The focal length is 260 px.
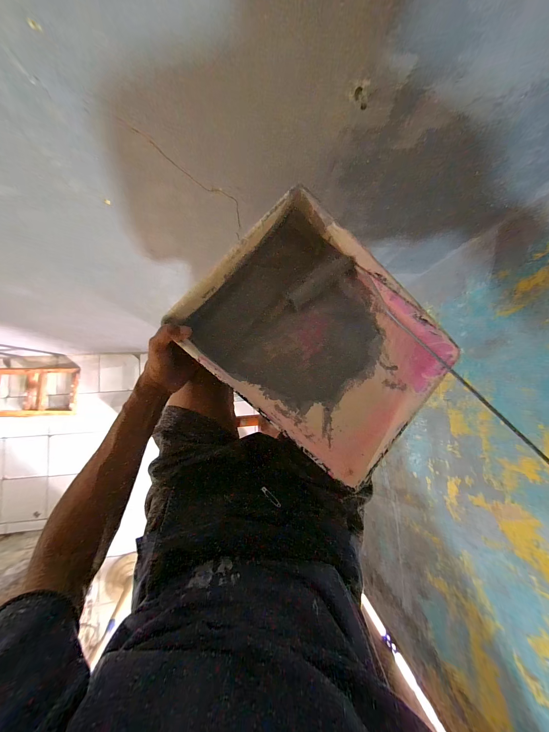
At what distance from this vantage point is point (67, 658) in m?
0.252

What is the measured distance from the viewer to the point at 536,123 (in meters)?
0.382

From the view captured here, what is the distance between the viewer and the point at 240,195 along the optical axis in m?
0.488

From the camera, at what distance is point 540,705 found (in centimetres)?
58.6

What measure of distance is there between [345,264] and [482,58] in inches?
10.31

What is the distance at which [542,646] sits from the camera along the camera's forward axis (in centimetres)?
57.8

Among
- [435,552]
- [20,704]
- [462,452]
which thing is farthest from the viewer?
[435,552]

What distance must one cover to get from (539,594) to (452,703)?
65.4 cm

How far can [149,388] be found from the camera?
34.7 centimetres

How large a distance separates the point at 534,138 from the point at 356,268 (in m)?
0.352

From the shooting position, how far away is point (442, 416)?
83.2 cm

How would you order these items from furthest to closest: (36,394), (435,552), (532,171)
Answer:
(36,394), (435,552), (532,171)

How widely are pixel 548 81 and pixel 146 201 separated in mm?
625

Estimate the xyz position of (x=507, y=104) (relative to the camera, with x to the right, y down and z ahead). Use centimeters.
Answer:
(32.0, -36.0, 35.1)

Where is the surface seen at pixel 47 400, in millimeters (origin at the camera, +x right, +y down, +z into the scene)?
(-1816, 272, 2040)

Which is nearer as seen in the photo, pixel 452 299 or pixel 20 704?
pixel 20 704

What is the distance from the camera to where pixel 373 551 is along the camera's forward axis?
135.5 cm

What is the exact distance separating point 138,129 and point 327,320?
385 mm

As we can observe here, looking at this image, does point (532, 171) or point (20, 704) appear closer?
point (20, 704)

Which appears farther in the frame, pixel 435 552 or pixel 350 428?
pixel 435 552

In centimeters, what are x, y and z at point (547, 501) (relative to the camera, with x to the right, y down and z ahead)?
(58.4, 28.9, 54.7)

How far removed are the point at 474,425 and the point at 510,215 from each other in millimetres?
529

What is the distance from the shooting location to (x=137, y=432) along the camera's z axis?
340mm
